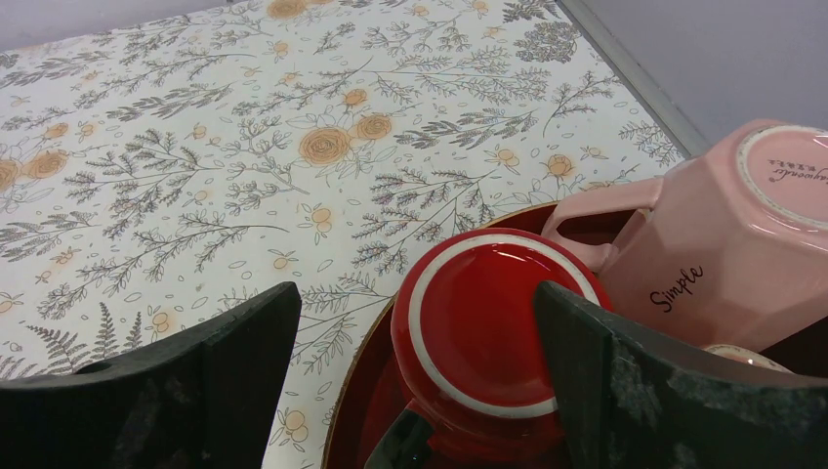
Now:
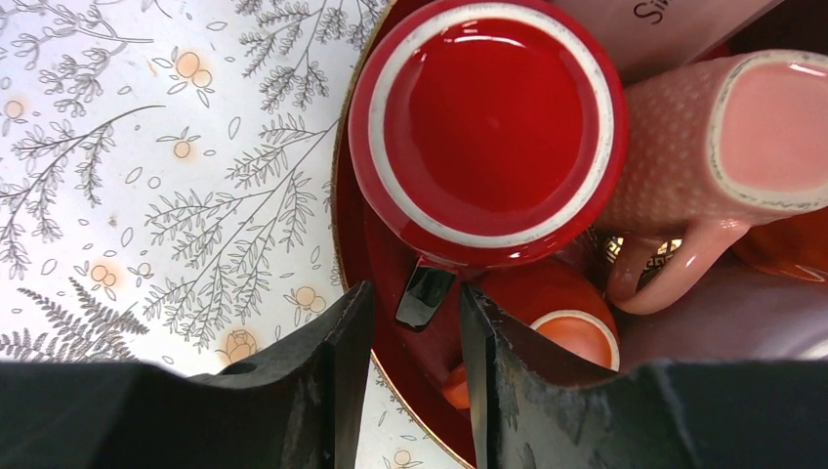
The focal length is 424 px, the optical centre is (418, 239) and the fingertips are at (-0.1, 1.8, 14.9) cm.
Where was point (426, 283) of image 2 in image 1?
[401, 433]
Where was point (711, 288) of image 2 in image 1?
out of view
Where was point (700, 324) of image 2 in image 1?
out of view
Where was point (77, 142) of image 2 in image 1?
[220, 228]
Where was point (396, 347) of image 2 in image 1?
out of view
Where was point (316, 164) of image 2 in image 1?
[366, 317]
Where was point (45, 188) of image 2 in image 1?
[177, 246]
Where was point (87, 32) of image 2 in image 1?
[275, 175]
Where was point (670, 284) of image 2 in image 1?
out of view
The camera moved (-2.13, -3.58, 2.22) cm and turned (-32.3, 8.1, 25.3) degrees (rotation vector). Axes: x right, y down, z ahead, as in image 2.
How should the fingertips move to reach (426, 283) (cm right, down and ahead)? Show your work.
Same point in image 1: (401, 433)
Lens distortion: small
Corrected for the turn = (401, 433) rotated by (32.3, -8.1, -25.3) degrees = (372, 191)
Parallax in y = 191 − 283 = -92 px
Pixels from centre = 191 − 239 = -48 px
Depth = (focal length × move down − pixels from centre × move ahead) ÷ parallax = (424 × (-3.58) − (-48) × 2.22) ÷ (-92) = (-1517.92 − (-106.56)) ÷ (-92) = -1411.36 ÷ (-92) = 15.3 cm
Right of the camera = (x − centre x) × depth ÷ focal length = (426 − 418) × 15.3 ÷ 424 = 0.3 cm
Down from the camera = (y − centre y) × depth ÷ focal length = (283 − 239) × 15.3 ÷ 424 = 1.6 cm
From the fingertips = (right, down, depth) − fingertips = (0.3, 1.6, 15.3) − (-0.1, 1.8, 14.9) = (0.4, -0.2, 0.4) cm
Would closing now pinch that exact spot? yes
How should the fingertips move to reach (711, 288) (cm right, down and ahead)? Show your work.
Same point in image 1: out of view, so can't triangulate
Depth by eye ≈ 15.9 cm
Right of the camera ≈ 11.2 cm
Down from the camera ≈ 1.9 cm
From the fingertips = (right, down, depth) − fingertips = (11.2, 1.9, 15.9) − (-0.1, 1.8, 14.9) = (11.3, 0.1, 1.0) cm
Would closing now pinch that exact spot? no
